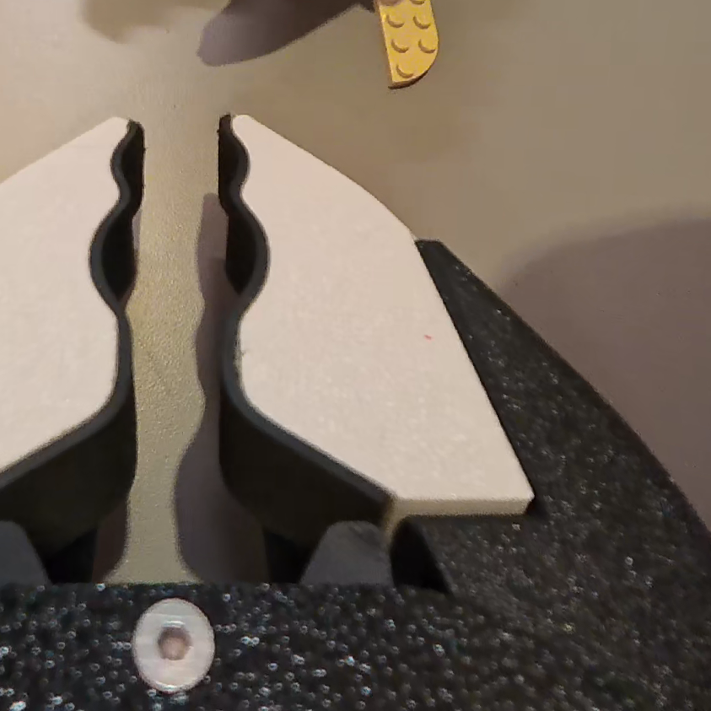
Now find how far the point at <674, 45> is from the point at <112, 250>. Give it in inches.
around 7.8 inches
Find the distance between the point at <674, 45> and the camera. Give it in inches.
around 8.7 inches
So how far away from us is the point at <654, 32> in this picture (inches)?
around 8.6 inches
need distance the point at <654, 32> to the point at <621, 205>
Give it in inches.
around 2.5 inches
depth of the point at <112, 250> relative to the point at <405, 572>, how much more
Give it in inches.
around 0.8 inches
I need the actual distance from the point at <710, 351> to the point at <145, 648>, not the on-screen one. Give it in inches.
around 7.2 inches
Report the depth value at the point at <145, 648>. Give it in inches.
around 2.1 inches
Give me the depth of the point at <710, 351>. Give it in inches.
around 8.0 inches
